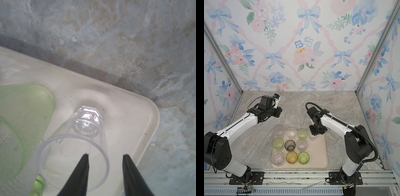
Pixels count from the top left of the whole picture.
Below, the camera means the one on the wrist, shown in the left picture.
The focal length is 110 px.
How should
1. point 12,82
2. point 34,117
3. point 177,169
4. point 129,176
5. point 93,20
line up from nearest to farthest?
point 129,176
point 34,117
point 93,20
point 12,82
point 177,169

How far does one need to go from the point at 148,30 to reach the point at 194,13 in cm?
5.1

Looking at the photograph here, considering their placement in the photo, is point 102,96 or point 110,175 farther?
point 110,175

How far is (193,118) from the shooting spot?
0.500ft

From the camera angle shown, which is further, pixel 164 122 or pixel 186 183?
pixel 186 183

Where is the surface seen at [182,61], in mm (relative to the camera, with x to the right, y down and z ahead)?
(106, -43, 130)

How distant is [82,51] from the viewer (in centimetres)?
13.8

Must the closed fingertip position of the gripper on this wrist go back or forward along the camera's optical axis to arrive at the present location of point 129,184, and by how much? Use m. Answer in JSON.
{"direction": "back", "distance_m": 0.024}

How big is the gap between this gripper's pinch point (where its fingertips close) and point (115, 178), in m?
0.139

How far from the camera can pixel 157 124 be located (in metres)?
0.143

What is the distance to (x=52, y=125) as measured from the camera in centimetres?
17.3

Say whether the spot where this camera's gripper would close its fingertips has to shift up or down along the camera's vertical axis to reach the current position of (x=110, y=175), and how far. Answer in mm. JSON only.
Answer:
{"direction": "down", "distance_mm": 82}

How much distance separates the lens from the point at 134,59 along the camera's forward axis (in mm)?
134

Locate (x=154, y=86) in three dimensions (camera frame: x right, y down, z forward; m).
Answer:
(0.077, -0.015, 0.143)

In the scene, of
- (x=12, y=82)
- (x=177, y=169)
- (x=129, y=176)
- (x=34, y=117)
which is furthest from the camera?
(x=177, y=169)

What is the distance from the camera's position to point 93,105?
15.6cm

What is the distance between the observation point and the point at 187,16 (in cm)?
11.5

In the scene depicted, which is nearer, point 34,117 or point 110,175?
point 34,117

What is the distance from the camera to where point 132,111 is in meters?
0.153

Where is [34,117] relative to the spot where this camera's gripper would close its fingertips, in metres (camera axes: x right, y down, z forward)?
(-0.063, -0.034, 0.011)

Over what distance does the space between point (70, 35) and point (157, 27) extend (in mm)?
102

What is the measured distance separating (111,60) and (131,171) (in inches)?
4.43

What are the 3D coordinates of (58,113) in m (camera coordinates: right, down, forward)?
(-0.057, 0.022, 0.165)

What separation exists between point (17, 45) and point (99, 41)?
0.331 ft

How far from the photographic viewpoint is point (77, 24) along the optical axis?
5.06 inches

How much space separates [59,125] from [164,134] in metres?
0.165

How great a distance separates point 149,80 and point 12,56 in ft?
0.574
